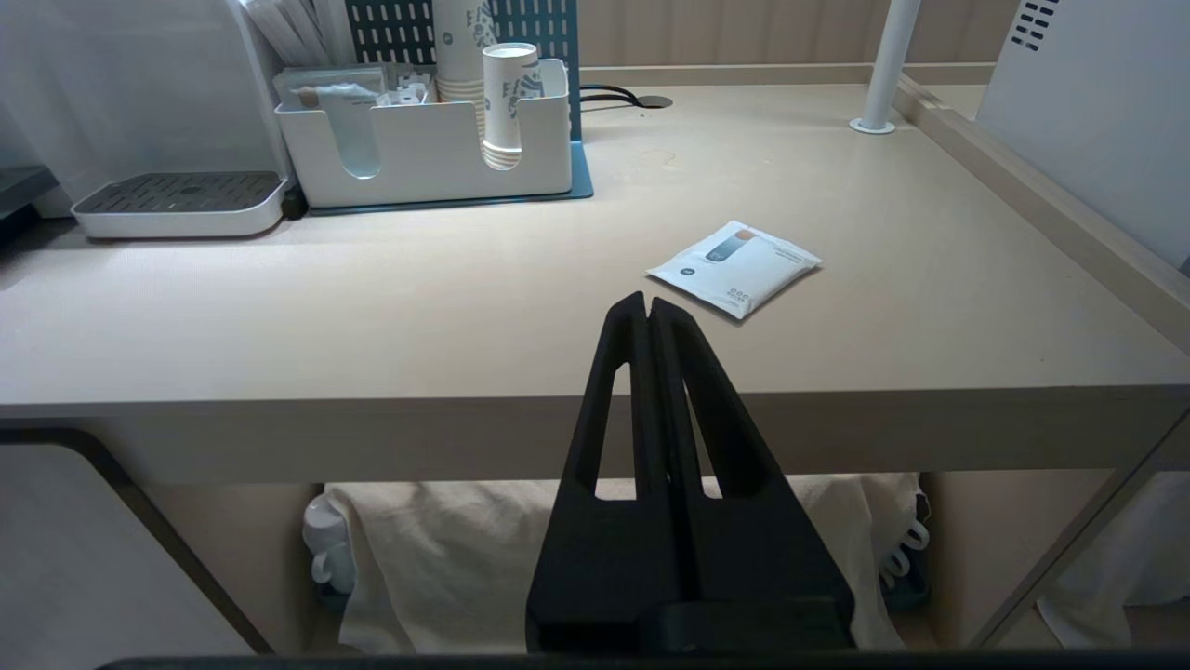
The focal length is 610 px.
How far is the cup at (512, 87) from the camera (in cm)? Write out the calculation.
Physical size ≈ 9.9 cm
Opposite edges: (512, 43), (514, 150)
Size in the image = √((514 - 512)² + (150 - 43)²) = 107 px
Distance = focal length × physical size / size in the image = 610 × 9.9 / 107 = 56.4 cm
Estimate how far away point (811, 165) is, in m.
0.703
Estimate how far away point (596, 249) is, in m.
0.562
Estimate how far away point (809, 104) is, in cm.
86.1
